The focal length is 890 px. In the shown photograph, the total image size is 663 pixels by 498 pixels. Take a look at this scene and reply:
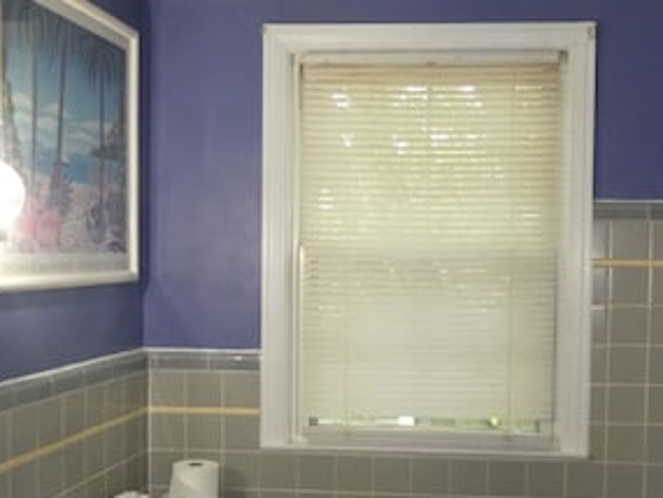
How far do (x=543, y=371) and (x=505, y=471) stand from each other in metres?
0.32

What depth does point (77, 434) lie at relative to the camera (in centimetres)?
239

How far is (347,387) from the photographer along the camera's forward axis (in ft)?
8.98

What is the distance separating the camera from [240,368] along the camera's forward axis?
2763mm

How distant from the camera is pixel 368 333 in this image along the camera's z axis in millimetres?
2723

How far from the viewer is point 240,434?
275 cm

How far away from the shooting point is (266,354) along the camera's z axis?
274 cm

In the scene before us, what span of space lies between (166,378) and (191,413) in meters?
0.13

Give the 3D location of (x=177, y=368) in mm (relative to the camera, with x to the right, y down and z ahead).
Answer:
(-462, 372, 2801)

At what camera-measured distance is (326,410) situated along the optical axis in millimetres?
2754

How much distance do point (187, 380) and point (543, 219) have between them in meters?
1.19

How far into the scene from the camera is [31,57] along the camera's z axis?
7.11 feet

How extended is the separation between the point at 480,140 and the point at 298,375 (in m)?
0.91

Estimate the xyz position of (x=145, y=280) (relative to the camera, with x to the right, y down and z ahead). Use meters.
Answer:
(-0.56, 0.10, 2.82)

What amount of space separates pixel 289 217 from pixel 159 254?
16.5 inches

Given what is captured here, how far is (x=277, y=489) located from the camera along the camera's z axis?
272cm

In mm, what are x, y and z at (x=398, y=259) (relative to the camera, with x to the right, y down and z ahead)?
(209, 34, 2700)

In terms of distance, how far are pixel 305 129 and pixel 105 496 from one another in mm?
1212
